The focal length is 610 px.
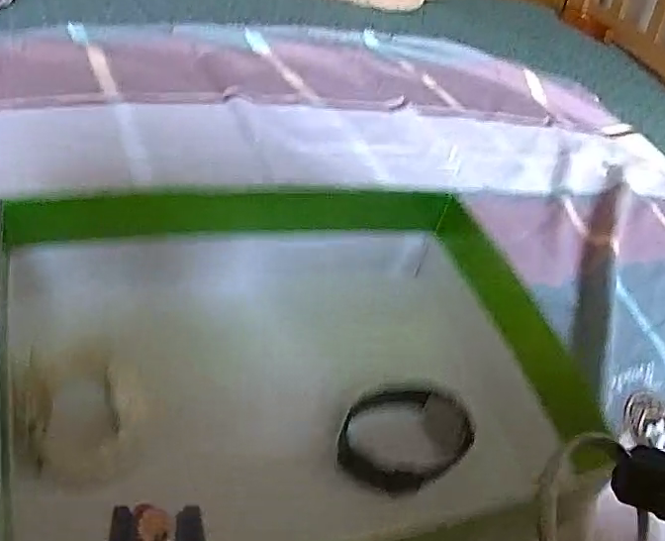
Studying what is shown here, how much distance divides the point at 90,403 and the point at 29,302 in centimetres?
7.8

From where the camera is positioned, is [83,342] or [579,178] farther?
[579,178]

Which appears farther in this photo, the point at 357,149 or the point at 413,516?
the point at 357,149

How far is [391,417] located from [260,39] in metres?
0.54

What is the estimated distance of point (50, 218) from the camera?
29.3 centimetres

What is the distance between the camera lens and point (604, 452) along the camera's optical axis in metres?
0.27

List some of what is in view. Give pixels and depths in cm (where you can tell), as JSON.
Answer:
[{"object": "black bracelet", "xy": [405, 433]}, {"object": "pale beaded bracelet", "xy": [77, 409]}, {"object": "green-rimmed shallow box", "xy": [201, 205], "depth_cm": 32.7}]

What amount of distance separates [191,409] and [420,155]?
1.240ft

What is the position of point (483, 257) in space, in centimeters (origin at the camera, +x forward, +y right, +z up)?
(37.0, 9.4, 1.0)

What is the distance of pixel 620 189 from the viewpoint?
670 millimetres

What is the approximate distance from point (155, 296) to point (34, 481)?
0.450 ft

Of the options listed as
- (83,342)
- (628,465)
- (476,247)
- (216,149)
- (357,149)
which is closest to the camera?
(628,465)

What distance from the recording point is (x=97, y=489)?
24.8cm

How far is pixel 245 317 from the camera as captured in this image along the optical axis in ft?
1.17

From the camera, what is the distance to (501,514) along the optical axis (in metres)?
0.23

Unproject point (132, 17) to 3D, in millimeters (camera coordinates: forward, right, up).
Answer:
(709, -233, 334)

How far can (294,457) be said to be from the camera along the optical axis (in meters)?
0.30

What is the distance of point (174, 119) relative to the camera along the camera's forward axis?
1.715 feet
